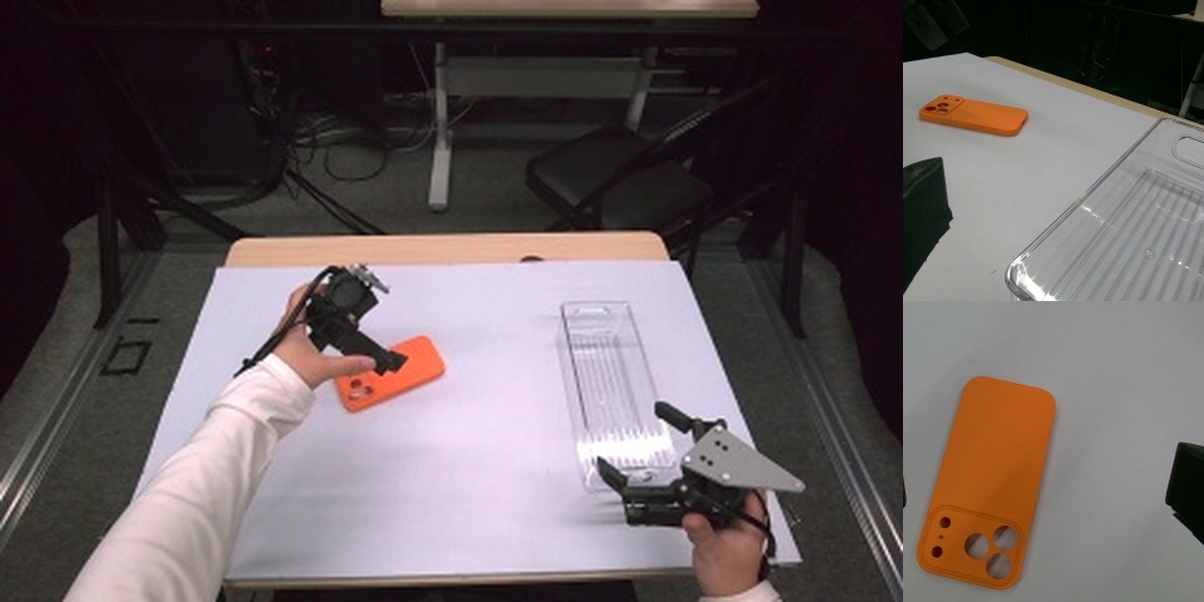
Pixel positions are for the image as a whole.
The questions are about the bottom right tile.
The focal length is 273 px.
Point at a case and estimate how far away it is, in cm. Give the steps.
Position in the image: (1036, 473)
Endpoints: (964, 581), (1013, 383)
Size in the image = sqrt((1013 - 964)**2 + (581 - 383)**2) = 204 px
Real size ~ 15.0 cm
Depth = focal length * real size / size in the image = 273 * 15.0 / 204 = 20.1 cm
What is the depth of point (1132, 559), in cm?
20.0
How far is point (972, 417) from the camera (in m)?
0.211
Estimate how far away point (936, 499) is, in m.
0.195
